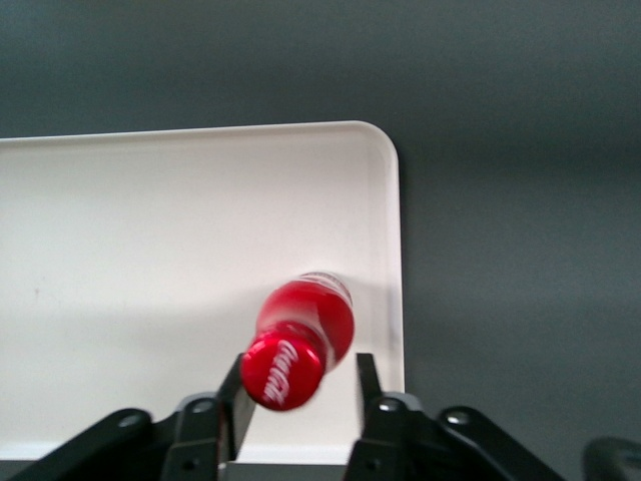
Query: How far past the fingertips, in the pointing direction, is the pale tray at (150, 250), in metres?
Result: 0.166m more.
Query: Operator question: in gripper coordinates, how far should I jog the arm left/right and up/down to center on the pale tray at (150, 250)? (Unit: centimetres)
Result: Shift 13.5cm left and 2.5cm up.
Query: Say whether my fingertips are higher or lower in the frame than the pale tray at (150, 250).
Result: In the frame, the fingertips appear lower than the pale tray at (150, 250).
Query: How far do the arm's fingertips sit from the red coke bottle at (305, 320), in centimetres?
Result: 2.9cm in a straight line.
